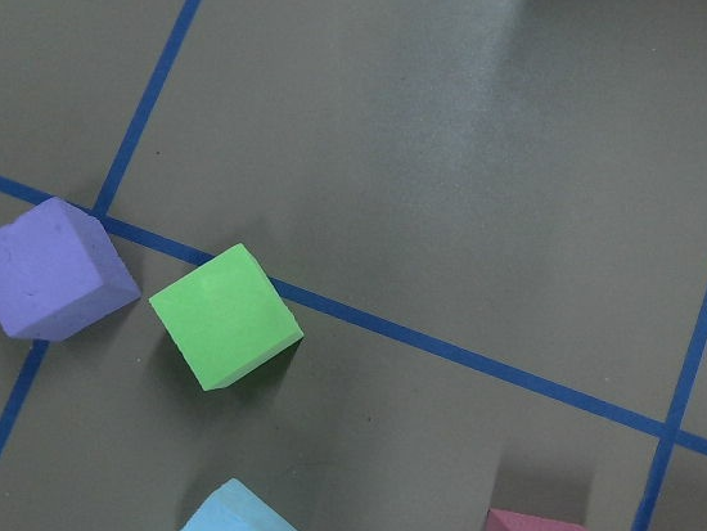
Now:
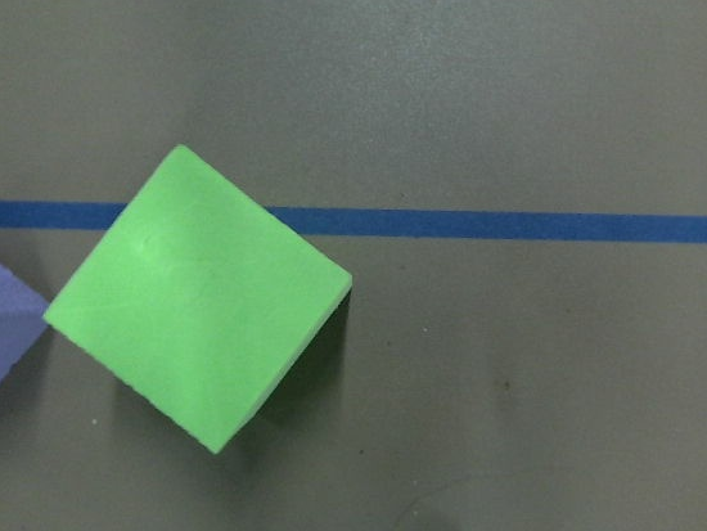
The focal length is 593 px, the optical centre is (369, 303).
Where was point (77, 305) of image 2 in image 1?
[166, 299]
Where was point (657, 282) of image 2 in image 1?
[469, 391]
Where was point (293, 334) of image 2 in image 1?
[261, 348]
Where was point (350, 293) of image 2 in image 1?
[301, 339]
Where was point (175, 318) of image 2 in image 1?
[209, 321]
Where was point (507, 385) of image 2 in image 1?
[369, 419]
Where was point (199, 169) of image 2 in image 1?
[246, 257]
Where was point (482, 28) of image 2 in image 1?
[421, 224]
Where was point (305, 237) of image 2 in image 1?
[286, 302]
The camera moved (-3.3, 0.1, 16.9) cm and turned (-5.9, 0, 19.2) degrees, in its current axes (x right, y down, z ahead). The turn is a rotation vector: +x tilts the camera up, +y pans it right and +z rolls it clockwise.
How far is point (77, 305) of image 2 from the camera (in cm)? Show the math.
Match in image 1: (166, 299)
Lens distortion: small
With the camera's turn undone = (166, 299) rotated by (5.9, 0, -19.2) degrees = (166, 306)
Parallax in x = 166 - 77 = 89 px
Pixels from centre = 166 - 369 = -203 px
Depth = (focal length * move right - pixels from centre * move ahead) / parallax = (593 * (-3.3) - (-203) * 16.9) / 89 = (-1956.9 - (-3430.7)) / 89 = 1473.8 / 89 = 16.6 cm
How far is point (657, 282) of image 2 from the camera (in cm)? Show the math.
Match in image 1: (469, 391)
Lens distortion: small
With the camera's turn undone = (469, 391) rotated by (5.9, 0, -19.2) degrees = (481, 293)
Parallax in x = 481 - 657 = -176 px
Pixels from centre = 481 - 369 = 112 px
Depth = (focal length * move right - pixels from centre * move ahead) / parallax = (593 * (-3.3) - 112 * 16.9) / (-176) = (-1956.9 - 1892.8) / (-176) = -3849.7 / (-176) = 21.9 cm
